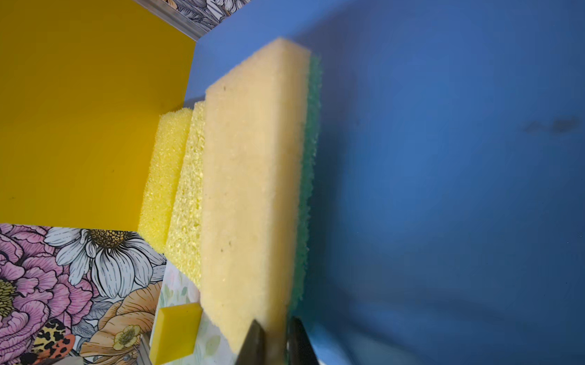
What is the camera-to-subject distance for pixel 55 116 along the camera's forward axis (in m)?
0.179

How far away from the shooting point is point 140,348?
57.0 cm

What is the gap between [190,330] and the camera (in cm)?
39.6

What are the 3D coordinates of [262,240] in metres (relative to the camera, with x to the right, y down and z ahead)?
(-0.012, 0.021, 0.088)

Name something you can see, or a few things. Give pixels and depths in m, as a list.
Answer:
- tan sponge (247,192): 0.098 m

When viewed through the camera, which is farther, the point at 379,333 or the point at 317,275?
the point at 317,275

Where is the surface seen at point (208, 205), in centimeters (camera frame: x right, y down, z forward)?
(-4.8, 1.3, 12.8)

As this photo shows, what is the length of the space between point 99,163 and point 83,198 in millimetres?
32

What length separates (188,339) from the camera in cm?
39.6

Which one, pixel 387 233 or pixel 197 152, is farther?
pixel 197 152

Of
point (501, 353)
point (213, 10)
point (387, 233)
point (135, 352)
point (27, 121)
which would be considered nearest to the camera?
point (501, 353)

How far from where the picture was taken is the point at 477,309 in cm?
7.0

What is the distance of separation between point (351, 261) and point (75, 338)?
2.307ft

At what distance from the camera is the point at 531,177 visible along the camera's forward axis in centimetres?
6.9

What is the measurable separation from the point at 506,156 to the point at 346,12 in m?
0.092

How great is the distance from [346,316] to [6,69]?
0.886ft

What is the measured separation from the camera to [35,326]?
42.3 cm

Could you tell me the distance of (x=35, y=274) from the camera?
0.416 meters
